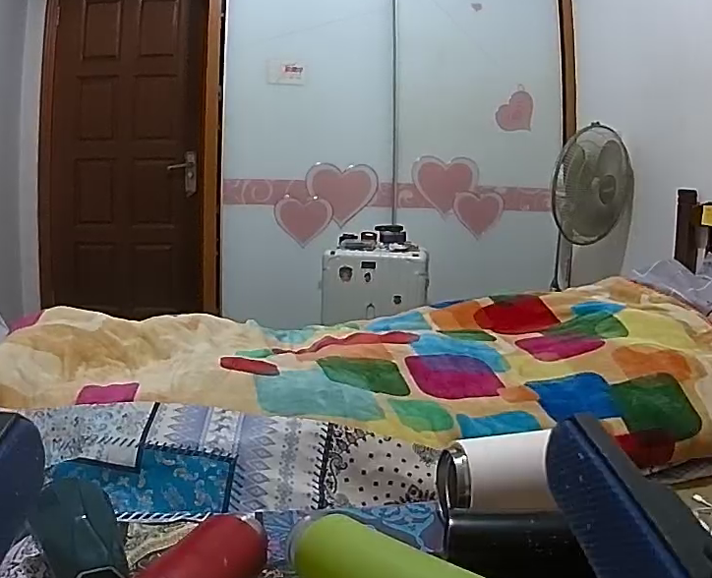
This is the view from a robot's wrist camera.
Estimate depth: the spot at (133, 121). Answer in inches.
107.0 in, roughly.
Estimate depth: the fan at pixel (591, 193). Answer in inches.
77.4 in, roughly.
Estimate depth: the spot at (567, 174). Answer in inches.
76.0 in, roughly.
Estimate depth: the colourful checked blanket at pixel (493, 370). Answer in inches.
42.3 in, roughly.
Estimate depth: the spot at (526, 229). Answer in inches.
98.4 in, roughly.
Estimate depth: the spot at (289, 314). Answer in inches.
94.6 in, roughly.
